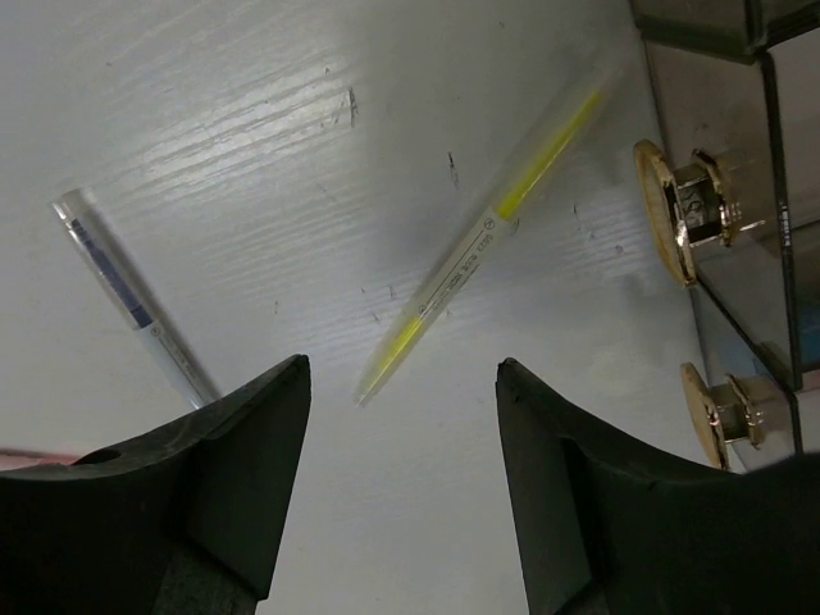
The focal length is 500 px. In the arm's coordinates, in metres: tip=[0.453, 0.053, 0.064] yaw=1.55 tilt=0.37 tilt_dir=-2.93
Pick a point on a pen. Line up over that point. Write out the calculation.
Pen: pixel (92, 240)
Spot straight below the gripper: (417, 295)
Gap right in the image ≈ -0.119 m
Gap up in the image ≈ 0.021 m
Image right, in the arm's axes = (cos(yaw), sin(yaw)) = (cos(1.55), sin(1.55)) = (0.021, 1.000)
Image up, in the arm's axes = (-sin(yaw), cos(yaw)) = (-1.000, 0.021)
Move = gap right × image right + gap up × image up = -0.119 × (0.021, 1.000) + 0.021 × (-1.000, 0.021) = (-0.023, -0.119) m
Target = tip + move = (0.453, 0.053) + (-0.023, -0.119) = (0.430, -0.066) m
Distance to move = √((-0.023)² + (-0.119)²) = 0.121 m
Already lined up (within 0.02 m)? 0.121 ≥ 0.02, so no
